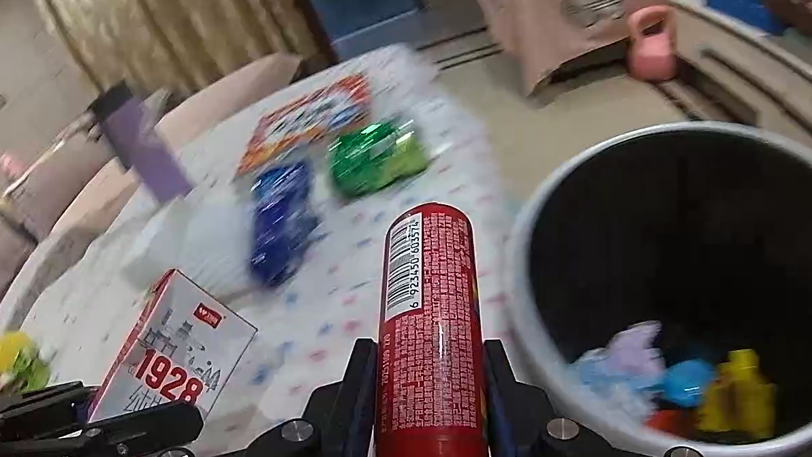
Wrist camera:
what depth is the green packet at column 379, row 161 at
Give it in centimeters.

33.2 centimeters

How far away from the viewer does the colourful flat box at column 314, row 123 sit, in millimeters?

445 millimeters

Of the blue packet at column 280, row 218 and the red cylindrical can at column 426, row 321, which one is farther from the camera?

the blue packet

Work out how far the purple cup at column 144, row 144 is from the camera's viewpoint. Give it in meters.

0.459 meters

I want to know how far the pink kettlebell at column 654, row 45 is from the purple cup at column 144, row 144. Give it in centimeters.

144.1 centimeters

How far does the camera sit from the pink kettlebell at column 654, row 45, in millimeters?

1143 millimeters

